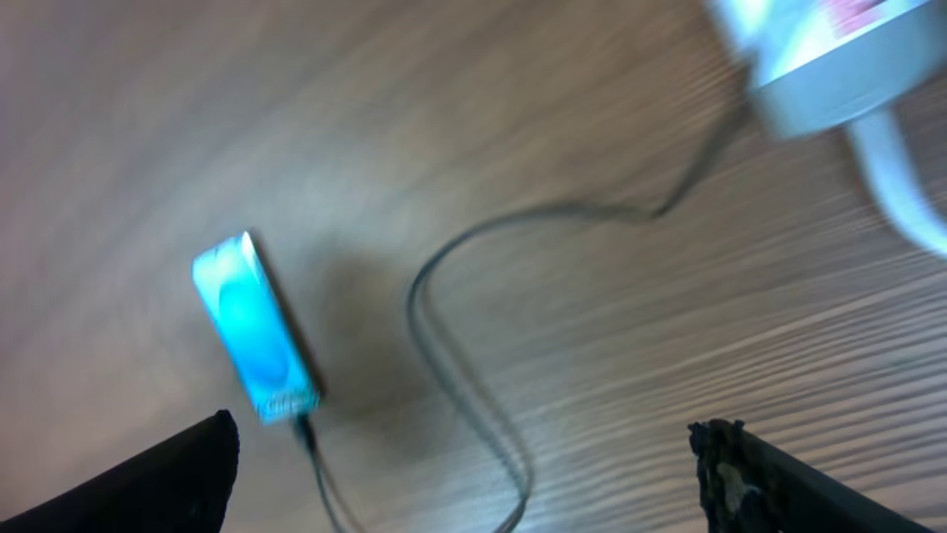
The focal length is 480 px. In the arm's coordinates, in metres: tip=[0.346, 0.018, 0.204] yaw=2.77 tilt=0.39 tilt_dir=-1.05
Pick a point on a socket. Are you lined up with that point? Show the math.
Socket: at (821, 59)
Going straight down, the gripper lands at: (576, 259)
Offset right in the picture ≈ 0.109 m
Offset up in the picture ≈ 0.104 m
Picture right, in the arm's axes = (cos(yaw), sin(yaw)) = (cos(2.77), sin(2.77)) = (-0.932, 0.363)
Picture up, in the arm's axes = (-sin(yaw), cos(yaw)) = (-0.363, -0.932)
Move = offset right * picture right + offset up * picture up = 0.109 * (-0.932, 0.363) + 0.104 * (-0.363, -0.932) = (-0.139, -0.057) m
Goal = tip + move = (0.346, 0.018) + (-0.139, -0.057) = (0.207, -0.039) m
Distance to move = sqrt((-0.139)^2 + (-0.057)^2) = 0.150 m
Lined up (within 0.02 m)? 0.150 >= 0.02, so no
